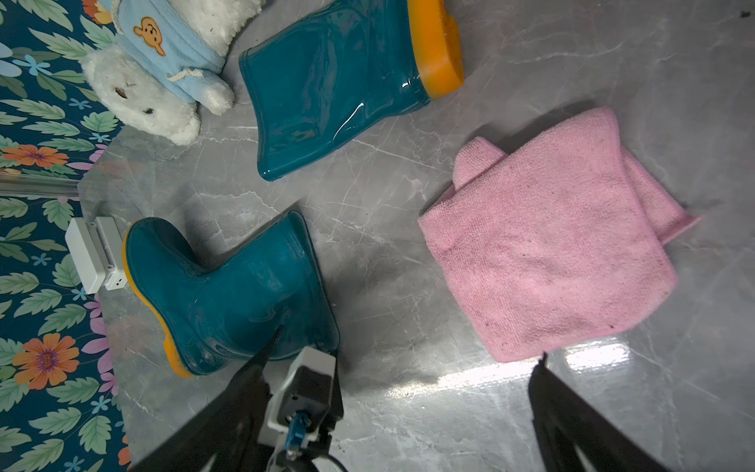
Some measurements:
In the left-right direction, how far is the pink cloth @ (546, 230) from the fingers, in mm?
134 mm to the right.
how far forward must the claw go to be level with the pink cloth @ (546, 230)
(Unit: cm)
Approximately 13.7 cm.
